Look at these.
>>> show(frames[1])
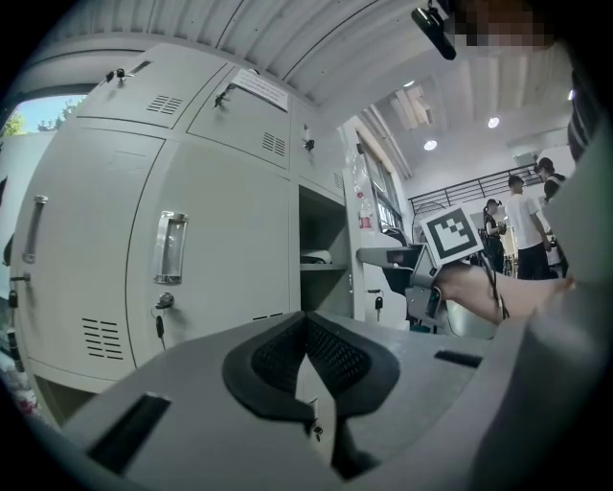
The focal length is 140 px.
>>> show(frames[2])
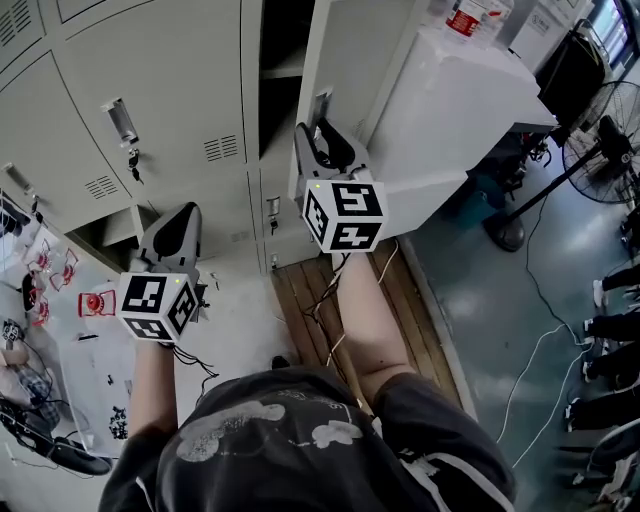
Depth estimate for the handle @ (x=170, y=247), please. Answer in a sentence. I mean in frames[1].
The handle @ (x=170, y=247) appears at a camera distance of 175 mm.
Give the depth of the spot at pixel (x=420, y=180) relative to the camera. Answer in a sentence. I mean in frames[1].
The depth of the spot at pixel (x=420, y=180) is 5188 mm.
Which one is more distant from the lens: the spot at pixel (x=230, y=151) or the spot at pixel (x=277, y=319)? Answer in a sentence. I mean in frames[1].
Looking at the spot at pixel (x=230, y=151) and the spot at pixel (x=277, y=319), the one further back is the spot at pixel (x=230, y=151).
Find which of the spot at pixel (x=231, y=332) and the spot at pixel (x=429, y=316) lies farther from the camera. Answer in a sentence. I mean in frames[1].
Between the spot at pixel (x=231, y=332) and the spot at pixel (x=429, y=316), the object deeper in the scene is the spot at pixel (x=429, y=316).
